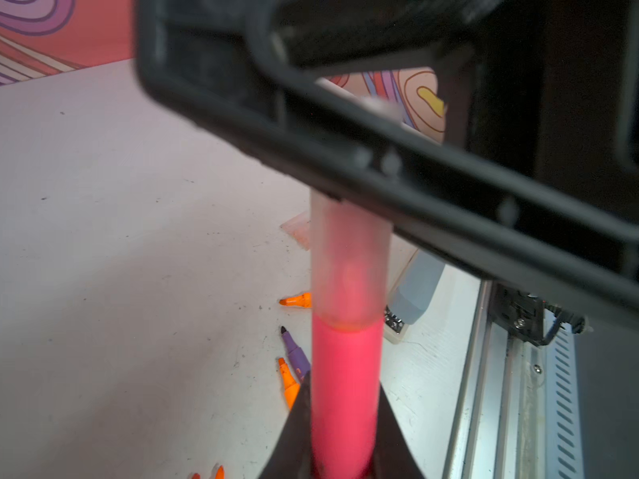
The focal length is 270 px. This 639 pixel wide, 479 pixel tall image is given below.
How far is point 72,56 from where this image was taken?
0.482 m

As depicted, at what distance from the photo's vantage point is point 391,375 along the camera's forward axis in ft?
0.899

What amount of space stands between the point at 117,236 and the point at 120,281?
0.055 metres

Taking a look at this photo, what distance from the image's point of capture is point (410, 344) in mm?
296

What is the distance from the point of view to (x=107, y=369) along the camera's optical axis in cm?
23.8

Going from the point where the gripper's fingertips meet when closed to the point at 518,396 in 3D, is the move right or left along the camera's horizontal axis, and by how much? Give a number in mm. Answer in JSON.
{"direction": "right", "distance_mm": 215}

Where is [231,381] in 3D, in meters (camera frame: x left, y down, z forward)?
(0.077, 0.118, 0.246)

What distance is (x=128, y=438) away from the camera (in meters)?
0.215

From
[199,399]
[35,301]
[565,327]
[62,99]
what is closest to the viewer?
[199,399]

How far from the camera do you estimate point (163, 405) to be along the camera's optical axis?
0.229 m

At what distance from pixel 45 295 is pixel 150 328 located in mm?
96

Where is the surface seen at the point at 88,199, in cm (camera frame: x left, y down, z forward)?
(26.2, -4.3, 32.7)

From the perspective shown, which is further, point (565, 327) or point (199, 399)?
point (565, 327)

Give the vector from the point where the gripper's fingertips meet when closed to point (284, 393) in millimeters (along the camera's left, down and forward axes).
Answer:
(36, 81, 153)

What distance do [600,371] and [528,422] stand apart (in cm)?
14.9

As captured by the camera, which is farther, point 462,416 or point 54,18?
point 54,18

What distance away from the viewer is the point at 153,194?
34.9 cm

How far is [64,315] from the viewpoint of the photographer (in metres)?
0.254

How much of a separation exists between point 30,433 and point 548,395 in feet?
1.552

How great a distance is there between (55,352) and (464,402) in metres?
0.376

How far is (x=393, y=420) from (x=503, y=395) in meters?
0.301

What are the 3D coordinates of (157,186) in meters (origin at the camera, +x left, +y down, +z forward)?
(0.204, -0.064, 0.356)

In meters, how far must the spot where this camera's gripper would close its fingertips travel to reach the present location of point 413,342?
0.235

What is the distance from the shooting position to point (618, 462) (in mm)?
260

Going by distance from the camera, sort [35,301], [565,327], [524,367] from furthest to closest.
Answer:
[565,327]
[524,367]
[35,301]

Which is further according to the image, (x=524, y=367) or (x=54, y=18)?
(x=54, y=18)

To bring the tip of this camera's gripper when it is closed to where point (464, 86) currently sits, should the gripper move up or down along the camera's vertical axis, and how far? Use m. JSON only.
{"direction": "up", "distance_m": 0.084}
